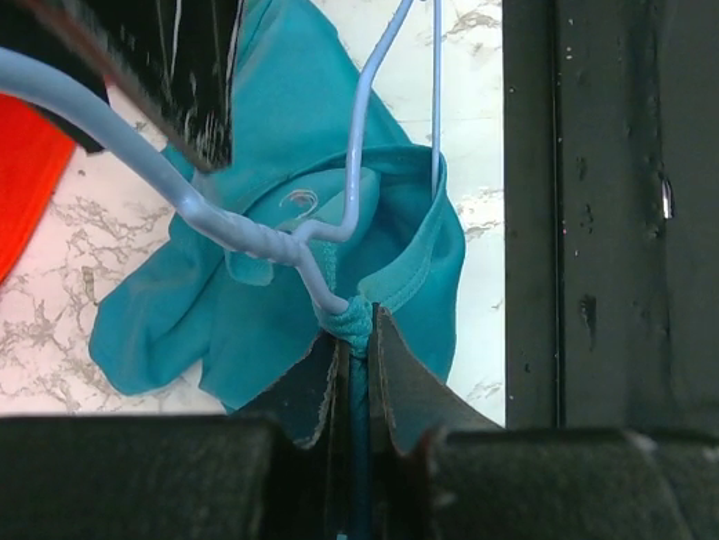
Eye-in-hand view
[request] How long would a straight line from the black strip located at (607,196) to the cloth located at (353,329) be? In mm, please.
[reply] 268 mm
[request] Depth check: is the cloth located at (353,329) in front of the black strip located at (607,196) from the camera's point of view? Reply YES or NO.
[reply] YES
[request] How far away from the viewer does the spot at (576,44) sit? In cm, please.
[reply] 35.2 cm
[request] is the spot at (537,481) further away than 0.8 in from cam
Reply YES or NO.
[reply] YES
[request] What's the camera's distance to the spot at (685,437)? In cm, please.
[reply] 3.4 cm
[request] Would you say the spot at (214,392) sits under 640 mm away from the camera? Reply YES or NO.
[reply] YES
